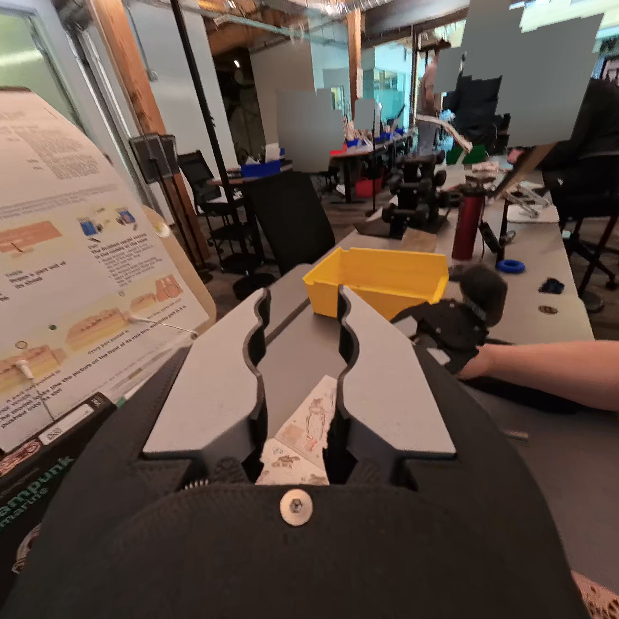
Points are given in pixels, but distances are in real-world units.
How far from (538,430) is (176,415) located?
502mm

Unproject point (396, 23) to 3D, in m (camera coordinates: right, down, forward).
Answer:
(1.507, -4.910, 4.914)

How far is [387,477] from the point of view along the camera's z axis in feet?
0.215

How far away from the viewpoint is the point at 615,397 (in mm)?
370

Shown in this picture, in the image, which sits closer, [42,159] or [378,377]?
[378,377]

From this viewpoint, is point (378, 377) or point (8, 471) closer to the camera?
point (378, 377)

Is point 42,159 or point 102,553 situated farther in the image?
point 42,159

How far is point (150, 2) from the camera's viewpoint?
3875 millimetres

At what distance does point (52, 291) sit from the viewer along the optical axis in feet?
1.107

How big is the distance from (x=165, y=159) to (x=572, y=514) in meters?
2.863

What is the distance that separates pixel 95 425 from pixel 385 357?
345 mm

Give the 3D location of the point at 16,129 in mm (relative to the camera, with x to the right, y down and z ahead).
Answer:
(-375, -229, 355)

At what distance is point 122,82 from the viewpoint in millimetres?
2316

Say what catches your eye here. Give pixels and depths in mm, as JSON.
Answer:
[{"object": "instruction booklet", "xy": [309, 431], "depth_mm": 431}, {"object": "yellow bin", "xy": [375, 280], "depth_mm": 790}]

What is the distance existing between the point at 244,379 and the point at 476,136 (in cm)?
363.9

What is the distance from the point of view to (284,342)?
629mm

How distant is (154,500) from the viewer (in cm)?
5.4

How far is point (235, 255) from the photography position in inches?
113.98
